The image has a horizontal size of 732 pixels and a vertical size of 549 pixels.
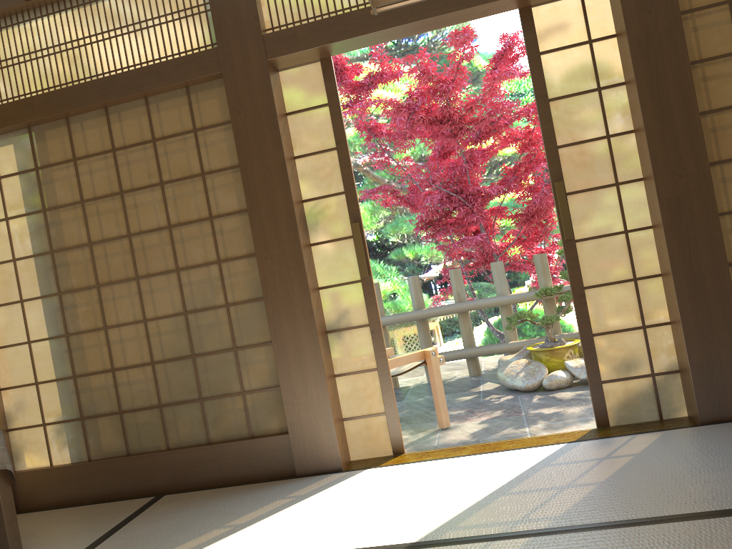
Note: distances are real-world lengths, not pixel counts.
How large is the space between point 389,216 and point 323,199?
6.05 m

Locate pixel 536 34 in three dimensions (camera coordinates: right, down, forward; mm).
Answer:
(890, -1253, 3311)

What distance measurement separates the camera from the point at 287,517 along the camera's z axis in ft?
9.20

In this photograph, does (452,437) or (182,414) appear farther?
(452,437)

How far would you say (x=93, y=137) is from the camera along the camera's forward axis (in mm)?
3678

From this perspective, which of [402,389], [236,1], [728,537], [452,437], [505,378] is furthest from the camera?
[402,389]

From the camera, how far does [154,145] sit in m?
3.60

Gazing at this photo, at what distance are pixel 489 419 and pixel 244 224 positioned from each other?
2095 millimetres

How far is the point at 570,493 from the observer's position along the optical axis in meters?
2.49

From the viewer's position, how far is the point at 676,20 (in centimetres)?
301

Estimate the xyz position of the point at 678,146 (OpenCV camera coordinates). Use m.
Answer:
(1.49, -0.61, 3.03)

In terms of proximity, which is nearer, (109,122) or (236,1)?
(236,1)

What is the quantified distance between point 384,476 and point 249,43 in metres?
2.36

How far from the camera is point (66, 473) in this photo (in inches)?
146

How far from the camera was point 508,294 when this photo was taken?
5.93m

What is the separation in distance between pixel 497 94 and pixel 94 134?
350 cm

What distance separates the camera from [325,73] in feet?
11.5

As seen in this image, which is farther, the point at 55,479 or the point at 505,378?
the point at 505,378

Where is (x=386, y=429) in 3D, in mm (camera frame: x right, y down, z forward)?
(113, 864, 3525)

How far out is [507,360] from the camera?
5.55m

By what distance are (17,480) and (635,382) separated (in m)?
3.56

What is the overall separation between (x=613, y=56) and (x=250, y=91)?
1.90 m

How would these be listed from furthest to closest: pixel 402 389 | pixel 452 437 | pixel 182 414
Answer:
1. pixel 402 389
2. pixel 452 437
3. pixel 182 414
